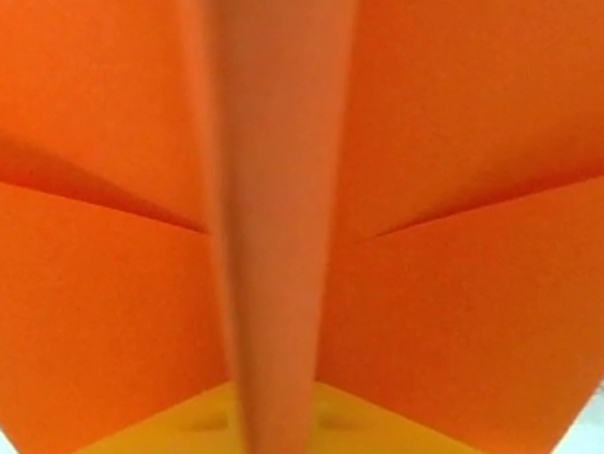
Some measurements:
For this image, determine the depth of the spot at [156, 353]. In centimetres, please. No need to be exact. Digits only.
9
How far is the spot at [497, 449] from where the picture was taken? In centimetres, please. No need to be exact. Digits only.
10
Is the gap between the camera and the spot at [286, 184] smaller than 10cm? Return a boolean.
True
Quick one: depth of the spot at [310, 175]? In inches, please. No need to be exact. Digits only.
3
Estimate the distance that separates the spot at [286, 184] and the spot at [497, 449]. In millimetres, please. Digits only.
45
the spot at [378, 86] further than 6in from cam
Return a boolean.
False
